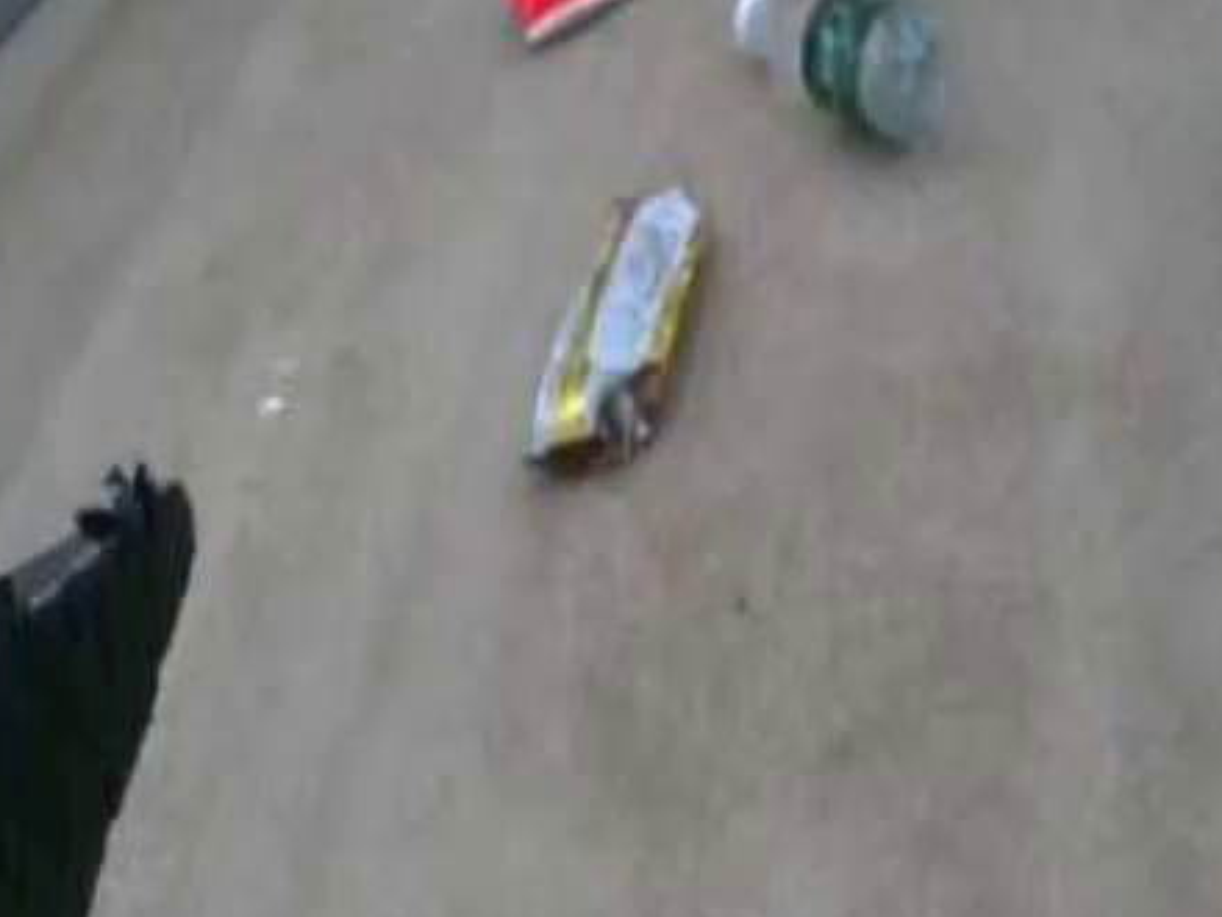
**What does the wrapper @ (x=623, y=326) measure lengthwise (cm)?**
16 centimeters.

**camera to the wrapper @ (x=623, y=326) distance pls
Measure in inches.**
Its depth is about 28 inches.

